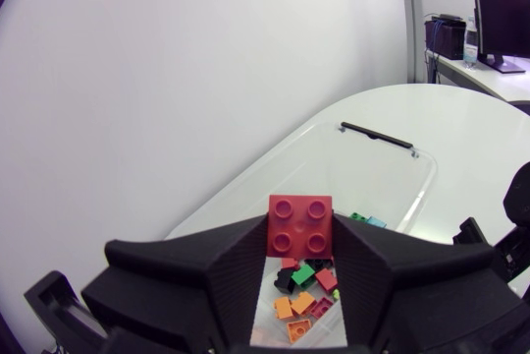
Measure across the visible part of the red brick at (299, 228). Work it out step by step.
Real size: about 3.0 cm
Edges: (299, 195), (299, 259)
Apparent size = 259 - 195 = 64 px
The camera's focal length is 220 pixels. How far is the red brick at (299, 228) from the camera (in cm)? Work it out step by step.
Distance from the camera = focal length * real size / apparent size = 220 * 3.0 / 64 = 10.3 cm
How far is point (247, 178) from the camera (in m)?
0.264
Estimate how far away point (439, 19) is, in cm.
89.2
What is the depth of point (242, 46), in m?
0.462
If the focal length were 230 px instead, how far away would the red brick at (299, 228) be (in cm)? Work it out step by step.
Distance from the camera = focal length * real size / apparent size = 230 * 3.0 / 64 = 10.8 cm
